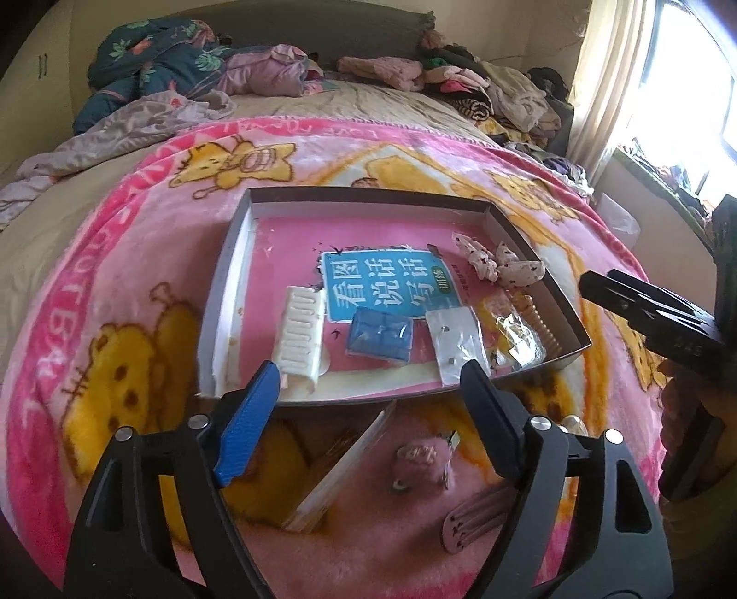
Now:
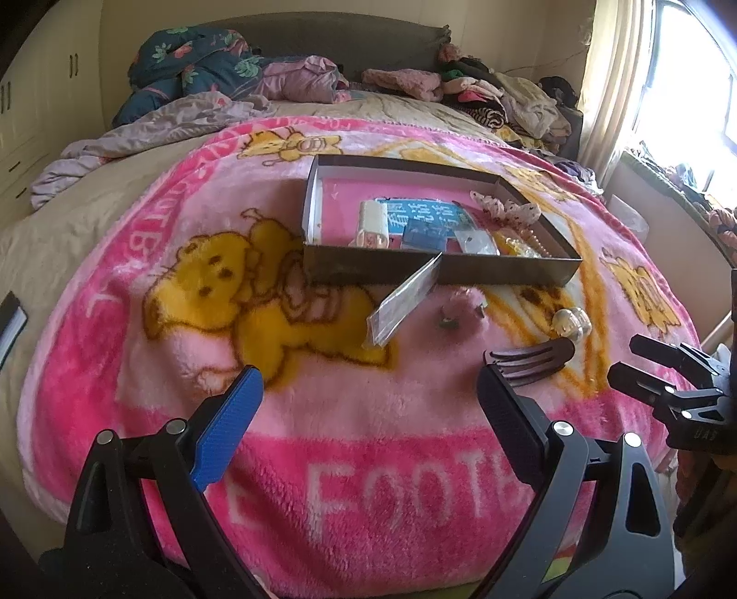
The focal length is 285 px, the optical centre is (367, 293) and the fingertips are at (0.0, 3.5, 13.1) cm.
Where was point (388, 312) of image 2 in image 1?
[315, 503]
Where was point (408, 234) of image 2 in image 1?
[355, 340]
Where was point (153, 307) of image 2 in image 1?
[69, 446]
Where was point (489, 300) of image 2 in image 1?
[463, 429]
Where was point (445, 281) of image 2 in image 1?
[405, 410]
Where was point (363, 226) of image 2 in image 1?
[280, 356]
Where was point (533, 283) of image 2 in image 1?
[523, 381]
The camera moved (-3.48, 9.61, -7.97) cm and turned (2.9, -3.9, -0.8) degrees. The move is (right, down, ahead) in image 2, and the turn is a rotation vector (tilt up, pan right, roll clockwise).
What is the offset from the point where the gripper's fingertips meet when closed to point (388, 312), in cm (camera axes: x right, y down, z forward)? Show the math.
Match in image 1: (315, 503)
Lens distortion: too large to triangulate
Estimated depth ≈ 18.6 cm
Right of the camera = (x − centre x) × depth ÷ focal length = (388 − 367) × 18.6 ÷ 285 = 1.4 cm
Down from the camera = (y − centre y) × depth ÷ focal length = (312 − 293) × 18.6 ÷ 285 = 1.2 cm
From the fingertips = (right, down, depth) − fingertips = (1.4, 1.2, 18.6) − (0.0, 3.5, 13.1) = (1.4, -2.3, 5.5) cm
Would closing now pinch that exact spot? no
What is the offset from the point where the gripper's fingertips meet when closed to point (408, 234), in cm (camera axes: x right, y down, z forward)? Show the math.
Match in image 1: (355, 340)
Lens distortion: small
Corrected for the turn = (355, 340) rotated by (-2.9, 3.9, 0.8) degrees = (374, 355)
Parallax in y = 355 − 234 = 121 px
Pixels from centre = 355 − 293 = 62 px
Depth = (focal length × move down − pixels from centre × move ahead) ÷ parallax = (285 × 9.61 − 62 × (-7.97)) ÷ 121 = (2738.85 − (-494.14)) ÷ 121 = 3232.99 ÷ 121 = 26.7 cm
Right of the camera ≈ 3.9 cm
Down from the camera ≈ -5.7 cm
From the fingertips = (right, down, depth) − fingertips = (3.9, -5.7, 26.7) − (0.0, 3.5, 13.1) = (3.9, -9.2, 13.6) cm
Would closing now pinch that exact spot? no
